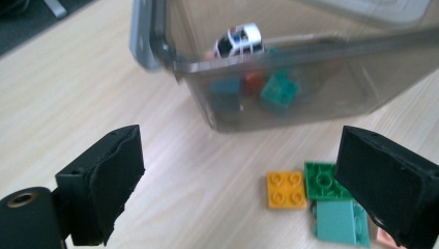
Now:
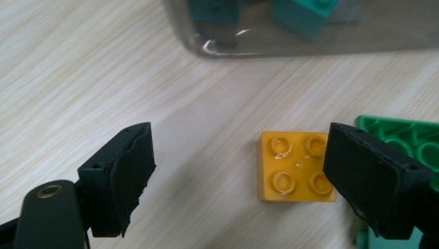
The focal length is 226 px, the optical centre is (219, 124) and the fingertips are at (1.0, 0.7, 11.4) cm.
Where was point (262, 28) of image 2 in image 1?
[253, 111]
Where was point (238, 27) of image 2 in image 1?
[239, 112]
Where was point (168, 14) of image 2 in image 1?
[198, 106]
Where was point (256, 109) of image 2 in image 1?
[254, 160]
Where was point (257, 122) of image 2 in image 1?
[255, 168]
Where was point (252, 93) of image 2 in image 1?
[251, 151]
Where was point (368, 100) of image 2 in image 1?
[318, 149]
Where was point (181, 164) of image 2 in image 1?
[214, 194]
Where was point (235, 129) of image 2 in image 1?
[243, 172]
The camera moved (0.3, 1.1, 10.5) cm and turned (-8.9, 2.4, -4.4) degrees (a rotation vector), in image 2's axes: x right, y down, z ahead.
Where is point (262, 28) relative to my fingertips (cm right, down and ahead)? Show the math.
Match in image 1: (253, 111)
Lens distortion: small
Without the rotation = (253, 111) rotated by (8.9, -2.4, 4.4) degrees = (246, 78)
Shift in y = 78 - 28 = 50 px
Pixels from centre = 78 - 124 = -46 px
Depth = (focal length · move down - pixels from centre · move ahead) / shift = (226 · 1.1 - (-46) · 10.5) / 50 = (248.6 - (-483)) / 50 = 731.6 / 50 = 14.6 cm
Right of the camera = (x - centre x) · depth / focal length = (262 - 219) · 14.6 / 226 = 2.8 cm
Down from the camera = (y - centre y) · depth / focal length = (28 - 124) · 14.6 / 226 = -6.2 cm
From the fingertips = (right, down, depth) - fingertips = (2.8, -6.2, 14.6) - (1.0, 0.7, 11.4) = (1.8, -6.9, 3.2) cm
Between the fingers? no
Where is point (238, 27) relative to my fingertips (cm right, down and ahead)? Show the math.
Match in image 1: (239, 112)
Lens distortion: small
Without the rotation = (239, 112) rotated by (8.9, -2.4, 4.4) degrees = (232, 78)
Shift in y = 78 - 27 = 51 px
Pixels from centre = 78 - 124 = -46 px
Depth = (focal length · move down - pixels from centre · move ahead) / shift = (226 · 1.1 - (-46) · 10.5) / 51 = (248.6 - (-483)) / 51 = 731.6 / 51 = 14.3 cm
Right of the camera = (x - centre x) · depth / focal length = (238 - 219) · 14.3 / 226 = 1.2 cm
Down from the camera = (y - centre y) · depth / focal length = (27 - 124) · 14.3 / 226 = -6.1 cm
From the fingertips = (right, down, depth) - fingertips = (1.2, -6.1, 14.3) - (1.0, 0.7, 11.4) = (0.2, -6.8, 2.9) cm
Between the fingers? no
